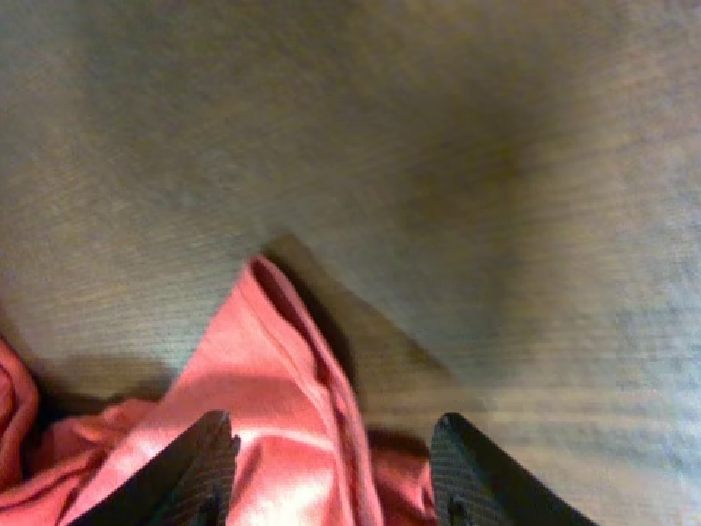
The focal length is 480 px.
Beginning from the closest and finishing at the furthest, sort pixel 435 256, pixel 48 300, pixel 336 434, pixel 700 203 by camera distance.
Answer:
pixel 700 203, pixel 435 256, pixel 336 434, pixel 48 300

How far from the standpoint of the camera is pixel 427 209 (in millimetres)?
100

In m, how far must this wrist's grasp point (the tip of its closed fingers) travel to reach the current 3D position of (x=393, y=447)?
0.036

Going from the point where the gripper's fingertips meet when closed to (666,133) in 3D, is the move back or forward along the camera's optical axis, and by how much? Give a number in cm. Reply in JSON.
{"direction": "back", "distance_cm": 1.7}

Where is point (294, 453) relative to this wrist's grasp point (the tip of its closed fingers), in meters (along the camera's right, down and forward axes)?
(-0.012, 0.020, 0.039)

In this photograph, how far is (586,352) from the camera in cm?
9.5

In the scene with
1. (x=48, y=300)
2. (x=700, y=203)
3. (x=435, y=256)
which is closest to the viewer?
(x=700, y=203)

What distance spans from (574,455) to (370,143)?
8.0cm

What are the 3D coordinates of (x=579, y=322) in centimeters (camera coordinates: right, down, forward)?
(4.4, 1.2, 9.4)

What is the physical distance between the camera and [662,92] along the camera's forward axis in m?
0.076

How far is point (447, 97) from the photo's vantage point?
0.091m

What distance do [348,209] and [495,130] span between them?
0.036 m

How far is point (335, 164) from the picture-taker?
106mm

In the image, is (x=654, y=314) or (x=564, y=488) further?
(x=564, y=488)

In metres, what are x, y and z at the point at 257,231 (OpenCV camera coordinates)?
(-0.024, -0.008, 0.123)

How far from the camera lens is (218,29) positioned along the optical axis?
108mm

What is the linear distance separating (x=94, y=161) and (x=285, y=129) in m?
0.072

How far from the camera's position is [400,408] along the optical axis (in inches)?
4.75

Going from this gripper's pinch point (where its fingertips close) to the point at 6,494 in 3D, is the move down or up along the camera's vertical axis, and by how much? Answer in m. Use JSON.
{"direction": "down", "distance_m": 0.052}

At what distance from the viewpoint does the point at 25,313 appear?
0.639 feet

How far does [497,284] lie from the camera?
9.9cm

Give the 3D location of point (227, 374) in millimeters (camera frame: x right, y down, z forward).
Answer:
(-37, 34, 141)

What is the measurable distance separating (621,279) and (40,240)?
18.5 cm

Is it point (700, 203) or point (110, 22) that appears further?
point (110, 22)

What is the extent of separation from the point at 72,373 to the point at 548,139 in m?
0.198

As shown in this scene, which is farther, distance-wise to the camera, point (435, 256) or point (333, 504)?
point (333, 504)

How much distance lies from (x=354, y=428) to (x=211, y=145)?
82 mm
